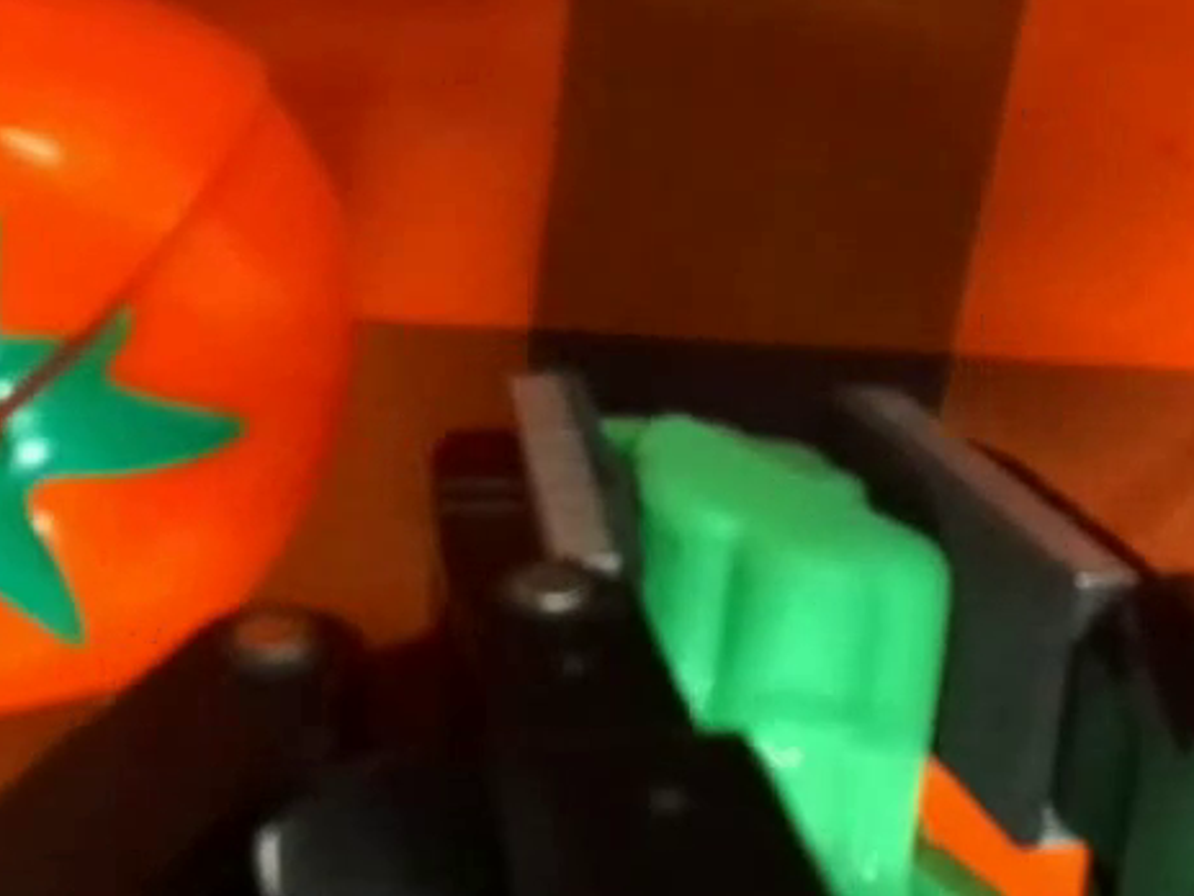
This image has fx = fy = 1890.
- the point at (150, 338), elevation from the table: 1.6 inches
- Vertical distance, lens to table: 6.5 inches
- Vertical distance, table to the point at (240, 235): 1.4 inches
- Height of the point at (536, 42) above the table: 0.0 inches
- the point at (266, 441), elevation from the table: 1.5 inches
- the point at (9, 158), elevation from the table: 1.5 inches
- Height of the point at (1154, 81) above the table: 0.0 inches
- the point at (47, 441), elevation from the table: 1.8 inches
